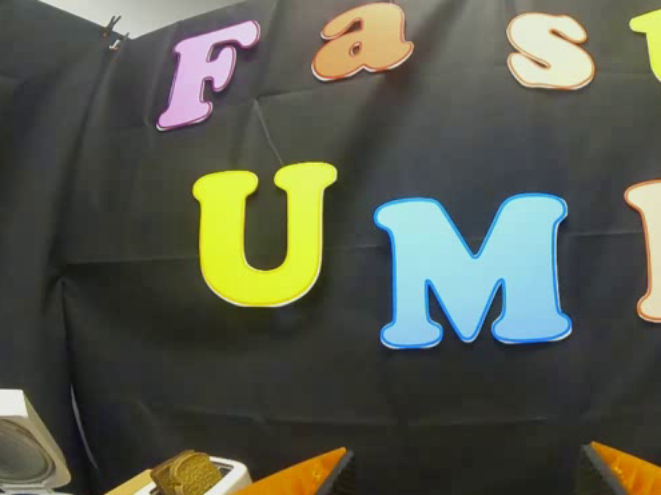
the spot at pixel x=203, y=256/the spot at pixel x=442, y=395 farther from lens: the spot at pixel x=203, y=256
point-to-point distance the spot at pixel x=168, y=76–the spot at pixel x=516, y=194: 92.9 cm
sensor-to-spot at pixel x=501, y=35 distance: 81.6 cm
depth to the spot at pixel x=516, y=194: 73.1 cm
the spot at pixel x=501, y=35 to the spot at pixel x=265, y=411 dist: 105.2 cm
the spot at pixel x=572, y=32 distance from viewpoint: 76.5 cm
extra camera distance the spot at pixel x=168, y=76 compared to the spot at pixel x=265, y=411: 18.3 cm
